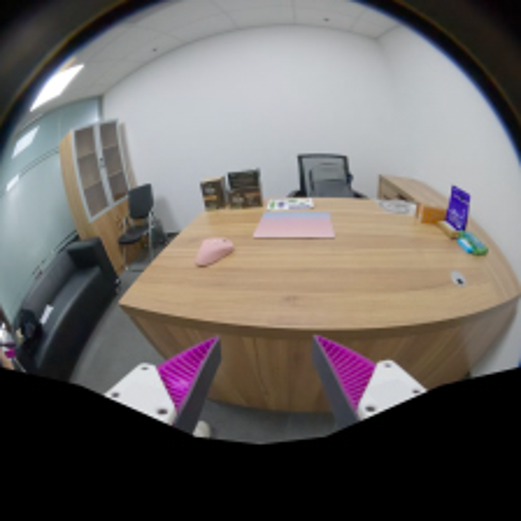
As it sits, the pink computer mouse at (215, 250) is 0.04 m tall.
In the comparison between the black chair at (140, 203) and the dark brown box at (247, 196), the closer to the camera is the dark brown box.
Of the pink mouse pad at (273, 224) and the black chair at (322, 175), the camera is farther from the black chair.
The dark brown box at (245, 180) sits 0.84 m from the camera.
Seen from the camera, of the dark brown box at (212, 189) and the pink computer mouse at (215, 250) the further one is the dark brown box.
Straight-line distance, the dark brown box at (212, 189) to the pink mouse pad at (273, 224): 0.37 m.
